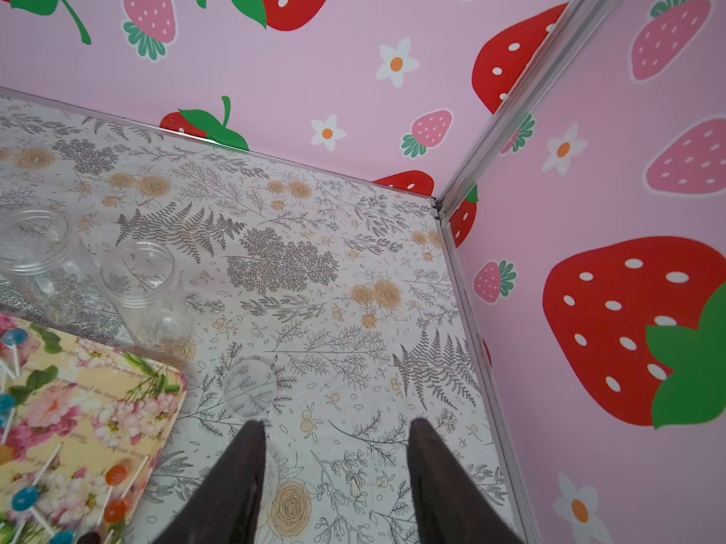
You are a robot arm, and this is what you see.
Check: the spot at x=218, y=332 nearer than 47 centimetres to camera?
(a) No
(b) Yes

b

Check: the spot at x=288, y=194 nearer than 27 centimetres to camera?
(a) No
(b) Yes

a

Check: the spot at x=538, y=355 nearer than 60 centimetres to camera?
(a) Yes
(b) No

a

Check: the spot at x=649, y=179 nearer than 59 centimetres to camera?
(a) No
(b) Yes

b

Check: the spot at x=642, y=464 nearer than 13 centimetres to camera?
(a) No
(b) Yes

a

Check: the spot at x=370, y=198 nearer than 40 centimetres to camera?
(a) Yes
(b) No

b

